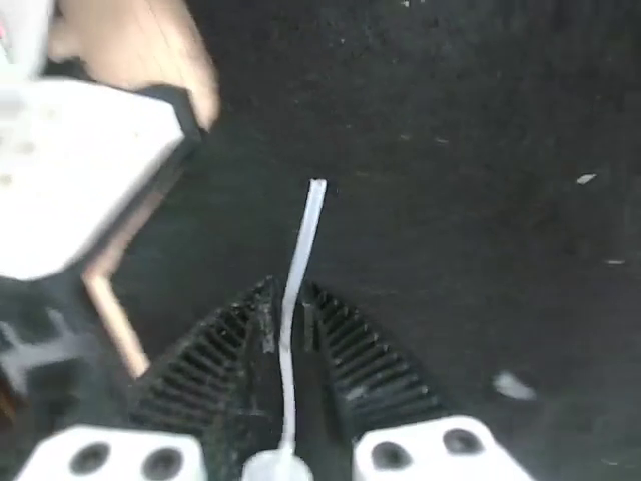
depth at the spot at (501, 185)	12.4 cm
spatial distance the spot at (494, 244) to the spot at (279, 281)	6.3 cm
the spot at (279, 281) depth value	13.5 cm
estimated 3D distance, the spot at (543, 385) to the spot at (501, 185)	6.8 cm
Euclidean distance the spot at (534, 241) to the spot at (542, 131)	3.0 cm
